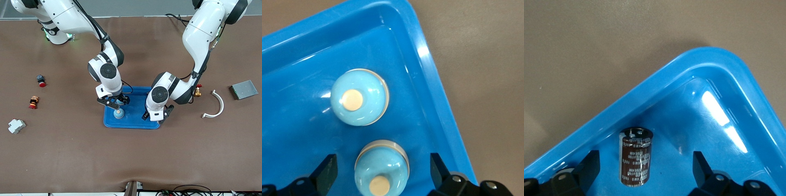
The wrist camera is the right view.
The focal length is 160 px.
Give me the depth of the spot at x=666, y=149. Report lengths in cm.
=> The spot at x=666, y=149 sits about 16.2 cm away.
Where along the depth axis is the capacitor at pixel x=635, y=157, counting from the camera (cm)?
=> Depth: 13.3 cm.
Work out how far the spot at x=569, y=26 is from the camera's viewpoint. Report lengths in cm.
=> Approximately 14.2 cm.
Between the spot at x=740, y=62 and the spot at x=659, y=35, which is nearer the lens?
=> The spot at x=740, y=62 is closer to the camera.
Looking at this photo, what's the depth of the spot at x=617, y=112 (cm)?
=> I'd say 12.4 cm.
